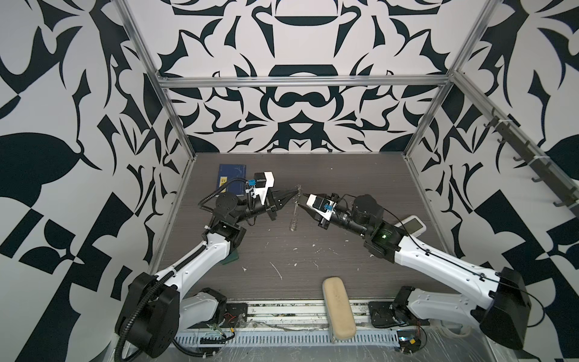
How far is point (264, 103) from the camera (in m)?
1.050
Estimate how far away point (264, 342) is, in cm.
70.9
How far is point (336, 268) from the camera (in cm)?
85.8
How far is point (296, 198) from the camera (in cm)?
66.6
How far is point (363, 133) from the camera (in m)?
1.187
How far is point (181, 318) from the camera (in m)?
0.499
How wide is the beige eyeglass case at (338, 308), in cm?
8.1
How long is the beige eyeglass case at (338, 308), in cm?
18.4
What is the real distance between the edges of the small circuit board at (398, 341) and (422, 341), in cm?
7.1
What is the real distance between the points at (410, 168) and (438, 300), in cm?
77.1
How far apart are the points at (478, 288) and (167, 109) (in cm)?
119.3
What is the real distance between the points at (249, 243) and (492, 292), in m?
0.742
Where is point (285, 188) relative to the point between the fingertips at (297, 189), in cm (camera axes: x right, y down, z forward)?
-3.5, -0.2, -1.4
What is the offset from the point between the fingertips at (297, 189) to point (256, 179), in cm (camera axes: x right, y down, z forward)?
-10.3, -3.2, -9.8
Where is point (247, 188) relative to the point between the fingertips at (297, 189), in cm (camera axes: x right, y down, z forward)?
-12.8, -0.6, -8.1
